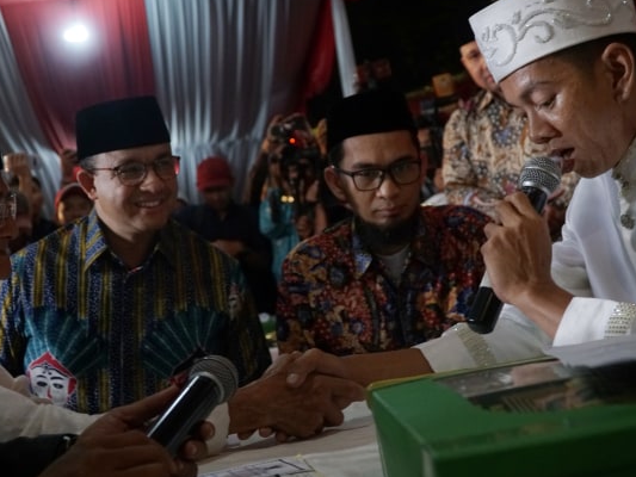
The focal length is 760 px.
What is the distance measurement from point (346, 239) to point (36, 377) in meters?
1.16

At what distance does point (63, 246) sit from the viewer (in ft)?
9.04

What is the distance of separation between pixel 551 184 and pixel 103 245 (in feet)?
5.34

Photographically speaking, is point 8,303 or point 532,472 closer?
point 532,472

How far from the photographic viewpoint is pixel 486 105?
3.85m

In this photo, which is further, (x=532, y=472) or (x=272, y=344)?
(x=272, y=344)

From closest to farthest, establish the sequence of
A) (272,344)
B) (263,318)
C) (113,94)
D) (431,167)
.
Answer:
(272,344) < (263,318) < (431,167) < (113,94)

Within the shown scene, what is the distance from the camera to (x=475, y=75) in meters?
3.90

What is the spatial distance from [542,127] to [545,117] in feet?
0.08

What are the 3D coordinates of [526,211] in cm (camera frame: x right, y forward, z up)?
(43, 160, 6)

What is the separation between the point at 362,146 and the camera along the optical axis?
2.63 metres

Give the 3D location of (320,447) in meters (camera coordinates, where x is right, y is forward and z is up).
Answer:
(0.01, 1.63, -0.45)

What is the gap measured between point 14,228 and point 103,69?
5201 millimetres

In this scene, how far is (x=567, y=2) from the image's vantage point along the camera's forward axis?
1802 millimetres

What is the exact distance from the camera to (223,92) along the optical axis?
7.22m

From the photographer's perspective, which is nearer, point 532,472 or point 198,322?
point 532,472

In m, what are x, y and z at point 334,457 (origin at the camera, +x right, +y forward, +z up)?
(0.03, 1.47, -0.42)

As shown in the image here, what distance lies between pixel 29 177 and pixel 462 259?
130 inches

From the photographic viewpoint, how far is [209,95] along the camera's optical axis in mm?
7169

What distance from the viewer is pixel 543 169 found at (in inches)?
66.5

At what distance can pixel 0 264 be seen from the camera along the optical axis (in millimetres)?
1952

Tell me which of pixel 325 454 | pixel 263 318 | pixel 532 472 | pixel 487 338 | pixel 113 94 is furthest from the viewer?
pixel 113 94

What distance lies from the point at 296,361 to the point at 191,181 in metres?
5.94
